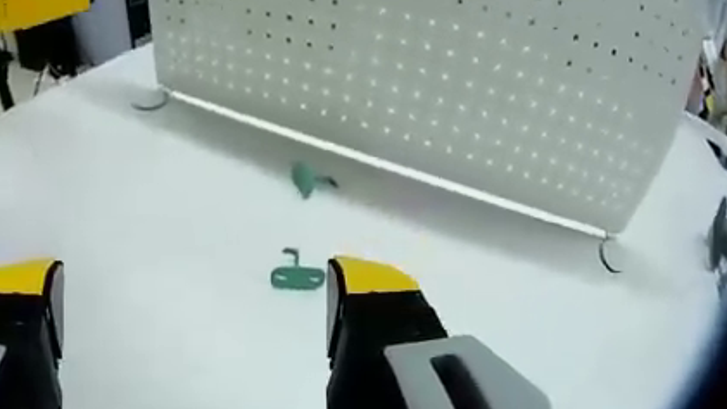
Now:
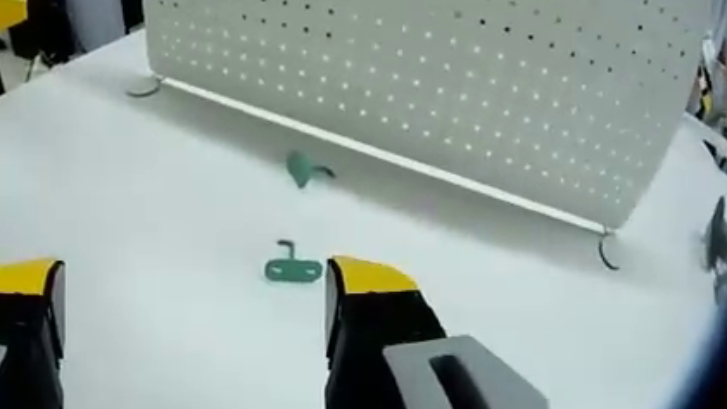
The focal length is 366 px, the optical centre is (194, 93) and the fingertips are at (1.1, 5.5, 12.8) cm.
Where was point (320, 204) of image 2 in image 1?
[324, 213]
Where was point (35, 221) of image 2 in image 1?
[45, 231]
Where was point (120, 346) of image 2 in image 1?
[125, 350]
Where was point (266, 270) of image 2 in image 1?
[271, 277]
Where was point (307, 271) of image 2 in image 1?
[311, 278]
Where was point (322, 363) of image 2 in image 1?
[324, 365]
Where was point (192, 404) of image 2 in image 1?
[196, 408]
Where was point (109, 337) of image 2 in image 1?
[112, 341]
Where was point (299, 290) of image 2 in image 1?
[303, 298]
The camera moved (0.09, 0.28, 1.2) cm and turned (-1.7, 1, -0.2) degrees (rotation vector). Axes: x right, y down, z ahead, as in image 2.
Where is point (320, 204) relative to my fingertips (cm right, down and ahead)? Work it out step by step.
Same point in image 1: (324, 213)
Lens distortion: too large to triangulate
Depth by eye ≈ 32.2 cm
Right of the camera ≈ 12.0 cm
Down from the camera ≈ 10.6 cm
From the fingertips = (right, down, depth) − fingertips = (12.0, 10.6, 32.2) − (1.1, 5.5, 12.8) = (10.9, 5.1, 19.4) cm
Between the fingers? no
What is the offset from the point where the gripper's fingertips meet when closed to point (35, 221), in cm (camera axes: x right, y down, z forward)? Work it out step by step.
Same point in image 1: (45, 231)
Lens distortion: too large to triangulate
Depth by eye ≈ 31.6 cm
Right of the camera ≈ -15.5 cm
Down from the camera ≈ 12.5 cm
From the fingertips = (right, down, depth) − fingertips = (-15.5, 12.5, 31.6) − (1.1, 5.5, 12.8) = (-16.6, 7.0, 18.8) cm
Between the fingers? no
